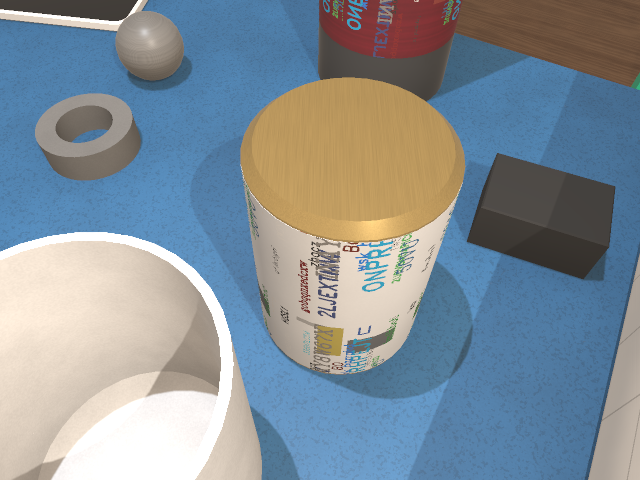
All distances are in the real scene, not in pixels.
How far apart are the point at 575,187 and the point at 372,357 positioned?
0.456ft

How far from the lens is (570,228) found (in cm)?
25.3

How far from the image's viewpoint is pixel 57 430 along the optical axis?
21.7 centimetres

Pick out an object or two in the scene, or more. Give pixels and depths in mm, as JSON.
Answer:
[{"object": "box", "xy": [544, 216], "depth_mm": 257}]

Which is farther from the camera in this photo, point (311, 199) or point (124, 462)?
point (124, 462)

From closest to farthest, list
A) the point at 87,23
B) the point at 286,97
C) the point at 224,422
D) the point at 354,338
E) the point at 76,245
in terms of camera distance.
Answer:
1. the point at 224,422
2. the point at 76,245
3. the point at 286,97
4. the point at 354,338
5. the point at 87,23

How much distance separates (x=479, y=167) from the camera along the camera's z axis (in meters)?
0.318

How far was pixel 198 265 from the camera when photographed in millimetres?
273

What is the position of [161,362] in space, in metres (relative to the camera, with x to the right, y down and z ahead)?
(-0.068, 0.053, 0.227)

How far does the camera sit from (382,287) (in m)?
0.177

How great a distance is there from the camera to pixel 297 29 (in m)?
0.399

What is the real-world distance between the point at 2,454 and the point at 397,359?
160 mm

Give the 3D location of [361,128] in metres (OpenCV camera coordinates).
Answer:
(0.014, -0.037, 0.175)

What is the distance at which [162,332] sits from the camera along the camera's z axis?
0.661 feet

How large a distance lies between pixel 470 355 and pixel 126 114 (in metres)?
0.234

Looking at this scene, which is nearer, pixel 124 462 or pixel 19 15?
pixel 124 462

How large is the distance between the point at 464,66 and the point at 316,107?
23.4cm

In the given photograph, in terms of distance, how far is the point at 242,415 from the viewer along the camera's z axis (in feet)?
0.496
